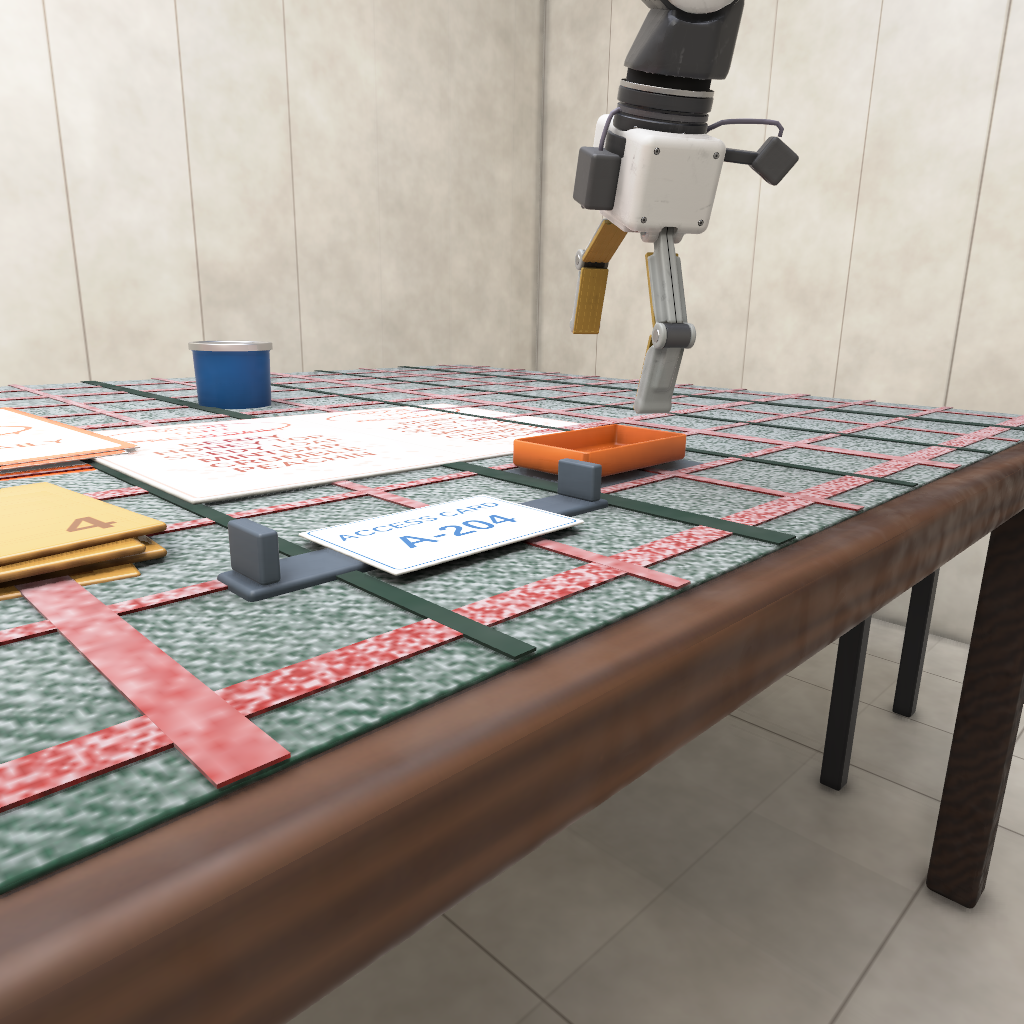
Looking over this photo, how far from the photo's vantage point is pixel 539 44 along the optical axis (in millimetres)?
2751

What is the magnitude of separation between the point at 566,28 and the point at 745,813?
2621 millimetres

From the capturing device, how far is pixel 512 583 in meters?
0.37

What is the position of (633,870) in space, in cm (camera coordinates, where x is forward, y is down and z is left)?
(122.5, 58.0, -19.7)

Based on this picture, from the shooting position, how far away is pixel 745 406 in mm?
1099

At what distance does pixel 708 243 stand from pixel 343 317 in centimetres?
119.3

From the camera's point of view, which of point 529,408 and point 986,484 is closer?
point 986,484

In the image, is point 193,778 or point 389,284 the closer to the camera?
point 193,778

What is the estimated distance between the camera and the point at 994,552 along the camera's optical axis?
104.4 centimetres

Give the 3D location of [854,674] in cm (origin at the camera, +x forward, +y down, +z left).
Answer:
(137.4, 29.5, -62.1)

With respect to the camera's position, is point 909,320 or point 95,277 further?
point 909,320

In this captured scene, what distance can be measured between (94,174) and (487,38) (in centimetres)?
143.3

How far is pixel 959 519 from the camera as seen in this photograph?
59.0cm

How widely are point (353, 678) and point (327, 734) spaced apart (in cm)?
3.6

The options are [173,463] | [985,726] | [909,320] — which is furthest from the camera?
[909,320]

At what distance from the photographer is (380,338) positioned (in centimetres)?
250.9

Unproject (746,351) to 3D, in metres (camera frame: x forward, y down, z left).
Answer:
(2.411, -0.511, -0.747)

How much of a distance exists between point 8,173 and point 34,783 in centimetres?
200.5

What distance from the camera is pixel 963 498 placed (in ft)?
1.95

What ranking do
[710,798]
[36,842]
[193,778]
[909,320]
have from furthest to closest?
[909,320] → [710,798] → [193,778] → [36,842]

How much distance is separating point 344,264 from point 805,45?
147.1 centimetres

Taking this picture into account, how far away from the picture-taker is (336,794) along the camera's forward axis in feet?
0.69

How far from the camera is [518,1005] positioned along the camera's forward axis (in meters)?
0.98
